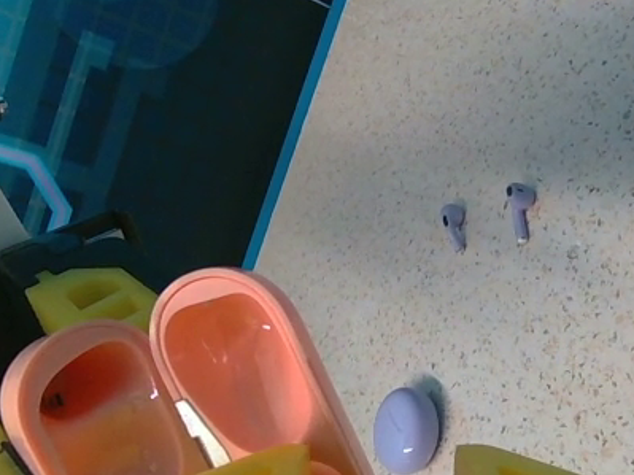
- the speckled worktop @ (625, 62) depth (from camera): 30cm.
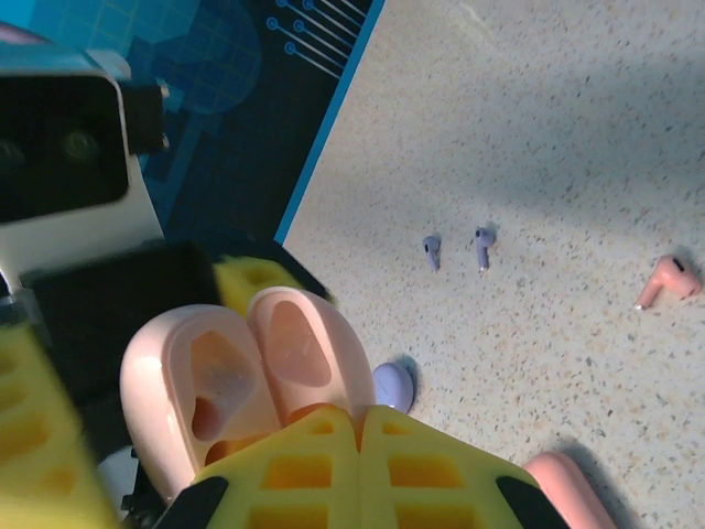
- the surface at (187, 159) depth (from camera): 68cm.
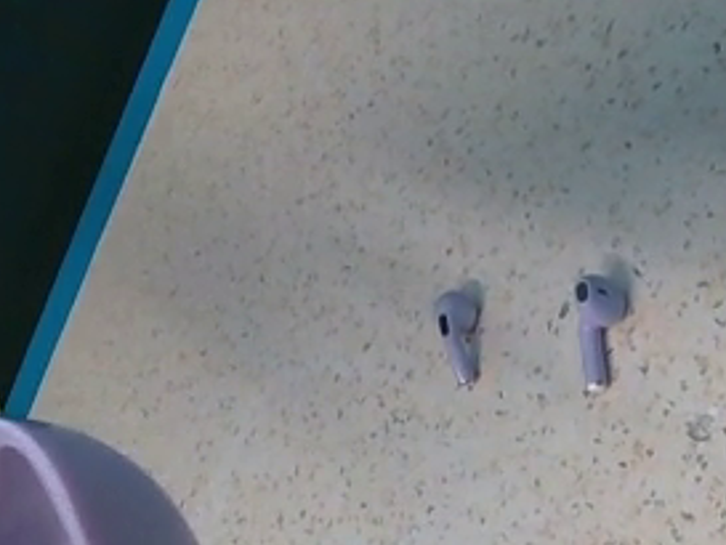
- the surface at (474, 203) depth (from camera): 37cm.
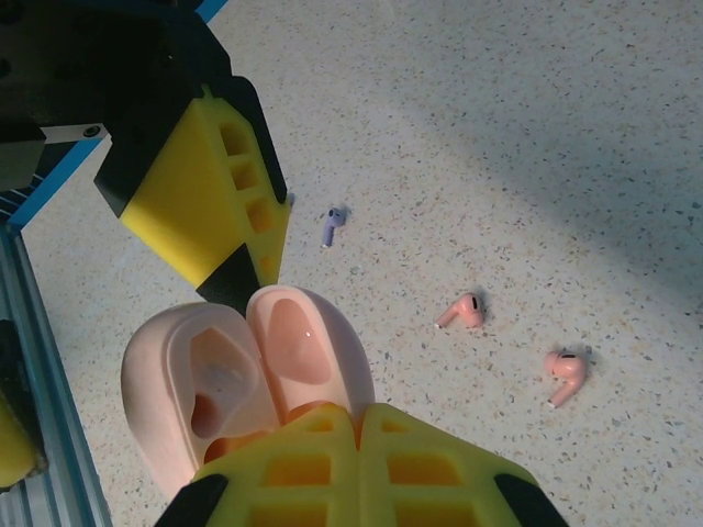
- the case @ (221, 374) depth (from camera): 9cm.
